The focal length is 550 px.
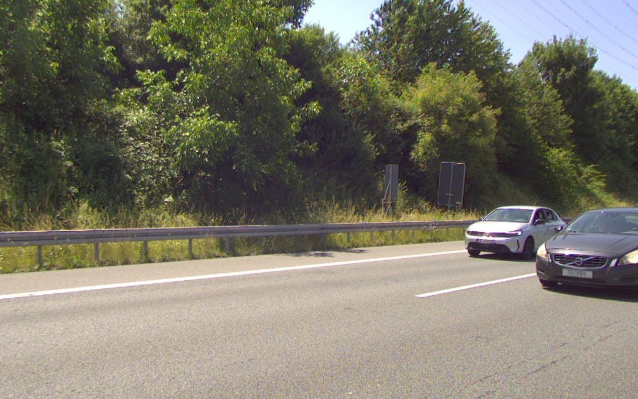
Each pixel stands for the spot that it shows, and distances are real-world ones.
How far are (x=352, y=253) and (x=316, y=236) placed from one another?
9.33 feet

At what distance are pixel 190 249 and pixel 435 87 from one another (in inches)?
815

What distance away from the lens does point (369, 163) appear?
90.1 feet

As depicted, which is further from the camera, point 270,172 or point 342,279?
point 270,172

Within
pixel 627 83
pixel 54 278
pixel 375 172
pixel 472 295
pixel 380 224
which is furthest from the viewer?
pixel 627 83

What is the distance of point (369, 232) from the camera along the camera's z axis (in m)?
21.0

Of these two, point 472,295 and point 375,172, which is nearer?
point 472,295

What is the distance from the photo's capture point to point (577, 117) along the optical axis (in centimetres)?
5895

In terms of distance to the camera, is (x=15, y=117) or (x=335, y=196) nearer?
(x=15, y=117)

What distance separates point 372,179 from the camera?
2761cm

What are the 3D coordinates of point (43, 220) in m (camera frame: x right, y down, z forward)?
(-7.22, 0.53, 13.71)

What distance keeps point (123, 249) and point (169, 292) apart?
17.3 ft

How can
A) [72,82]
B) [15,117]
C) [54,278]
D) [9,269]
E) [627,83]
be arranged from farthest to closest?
[627,83]
[72,82]
[15,117]
[9,269]
[54,278]

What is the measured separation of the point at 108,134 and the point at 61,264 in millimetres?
8989

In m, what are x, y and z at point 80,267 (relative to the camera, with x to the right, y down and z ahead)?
(-5.32, 1.46, 11.77)

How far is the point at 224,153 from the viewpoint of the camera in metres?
18.3

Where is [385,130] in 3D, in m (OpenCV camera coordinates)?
(3.60, -3.64, 30.96)

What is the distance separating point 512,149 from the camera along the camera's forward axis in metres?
39.4

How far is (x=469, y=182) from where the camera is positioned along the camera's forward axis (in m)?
31.5

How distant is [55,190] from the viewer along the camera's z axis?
15312 millimetres

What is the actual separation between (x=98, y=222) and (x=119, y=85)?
10678 mm

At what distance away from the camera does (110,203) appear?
1563cm

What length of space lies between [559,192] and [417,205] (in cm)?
1885
